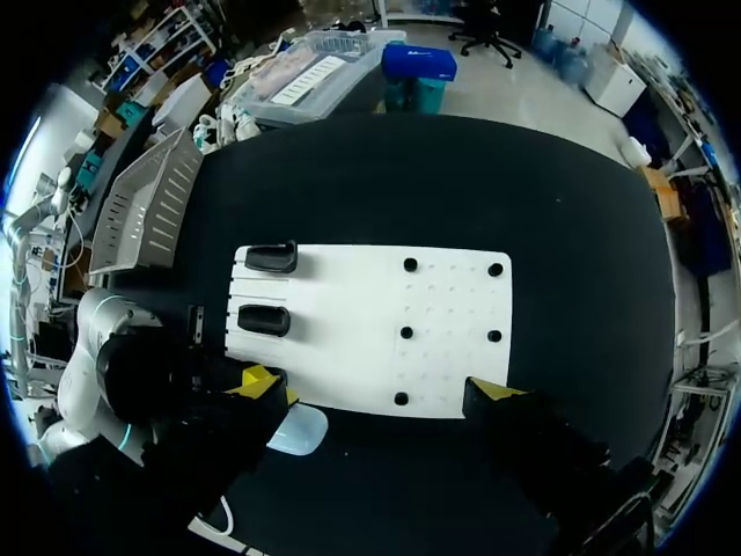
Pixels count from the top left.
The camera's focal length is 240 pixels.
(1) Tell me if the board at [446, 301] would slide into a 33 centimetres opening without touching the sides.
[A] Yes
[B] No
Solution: A
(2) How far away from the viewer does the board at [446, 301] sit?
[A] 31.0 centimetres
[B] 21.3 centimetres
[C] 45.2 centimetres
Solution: B
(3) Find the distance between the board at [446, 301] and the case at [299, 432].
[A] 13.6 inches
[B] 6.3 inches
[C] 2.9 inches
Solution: B
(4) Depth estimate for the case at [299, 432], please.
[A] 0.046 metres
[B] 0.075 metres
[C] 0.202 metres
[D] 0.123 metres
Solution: D
